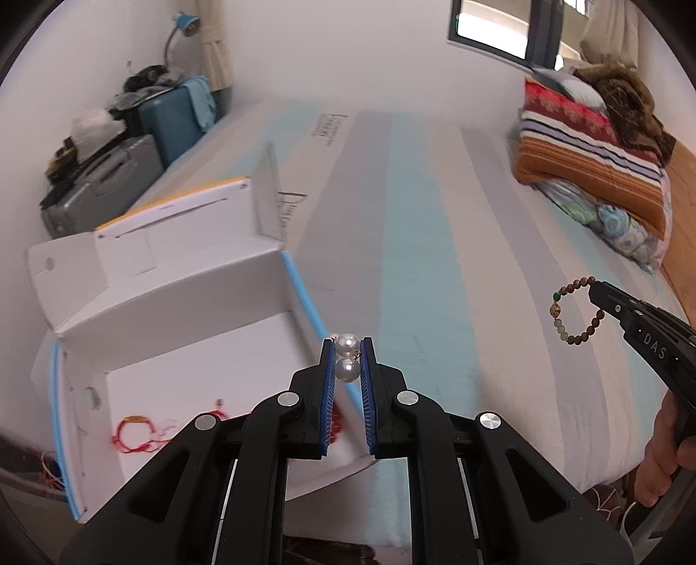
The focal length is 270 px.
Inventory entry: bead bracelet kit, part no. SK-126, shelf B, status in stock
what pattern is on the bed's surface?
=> Wide stripes
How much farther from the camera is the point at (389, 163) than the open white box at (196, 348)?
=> by 38.1 cm
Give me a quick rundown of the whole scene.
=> A black gripper holds a pair of pearl-like beads over an open white box with red string items inside, on a striped bed. Another black gripper on the right, held by a hand, has a beaded bracelet at its tip. Pillows are piled by the window, and cases and bags sit along the left wall.
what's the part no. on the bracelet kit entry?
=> SK-126
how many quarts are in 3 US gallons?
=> 12 quarts
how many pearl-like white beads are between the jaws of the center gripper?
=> Two
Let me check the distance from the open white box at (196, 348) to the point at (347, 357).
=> My estimate is 28.7 cm.
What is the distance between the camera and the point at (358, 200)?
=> Somewhere near 57.2 cm.
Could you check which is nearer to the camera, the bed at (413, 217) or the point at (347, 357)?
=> The point at (347, 357), it seems.
